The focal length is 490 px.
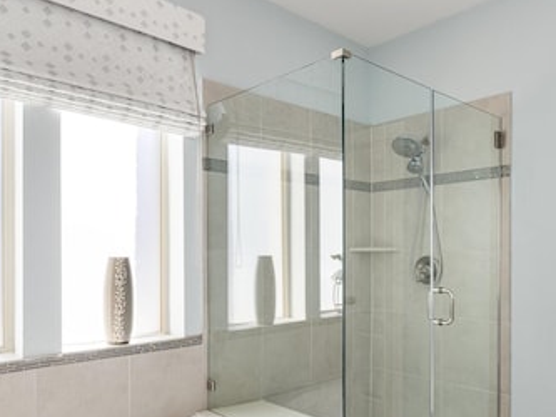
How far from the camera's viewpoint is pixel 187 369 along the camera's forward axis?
2198mm

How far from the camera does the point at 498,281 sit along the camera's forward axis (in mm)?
2721

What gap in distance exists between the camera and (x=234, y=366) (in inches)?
89.5

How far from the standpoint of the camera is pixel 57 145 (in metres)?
1.90

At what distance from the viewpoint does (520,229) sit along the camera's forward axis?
2.66 metres

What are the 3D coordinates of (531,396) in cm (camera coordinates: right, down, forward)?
(130, 98, 254)

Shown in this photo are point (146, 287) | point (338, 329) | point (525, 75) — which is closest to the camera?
point (338, 329)

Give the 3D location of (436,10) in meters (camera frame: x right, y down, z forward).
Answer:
(0.88, -1.10, 2.95)

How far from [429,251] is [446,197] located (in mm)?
294

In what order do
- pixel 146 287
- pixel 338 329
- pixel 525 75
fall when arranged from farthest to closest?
pixel 525 75, pixel 146 287, pixel 338 329

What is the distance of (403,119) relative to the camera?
248 cm

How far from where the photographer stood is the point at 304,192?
208 cm

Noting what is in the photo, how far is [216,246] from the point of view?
234 cm

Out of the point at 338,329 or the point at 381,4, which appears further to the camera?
the point at 381,4

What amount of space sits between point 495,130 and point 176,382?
2109mm

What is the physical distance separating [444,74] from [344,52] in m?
1.34

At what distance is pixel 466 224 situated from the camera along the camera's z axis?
2641 millimetres

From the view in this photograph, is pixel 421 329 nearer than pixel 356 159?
No

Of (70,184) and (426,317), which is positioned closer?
(70,184)

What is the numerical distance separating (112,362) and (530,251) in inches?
84.0

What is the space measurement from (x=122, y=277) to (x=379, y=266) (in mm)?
1118

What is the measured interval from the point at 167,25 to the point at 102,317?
1305 millimetres

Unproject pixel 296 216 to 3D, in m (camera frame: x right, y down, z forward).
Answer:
(0.07, 0.04, 2.09)
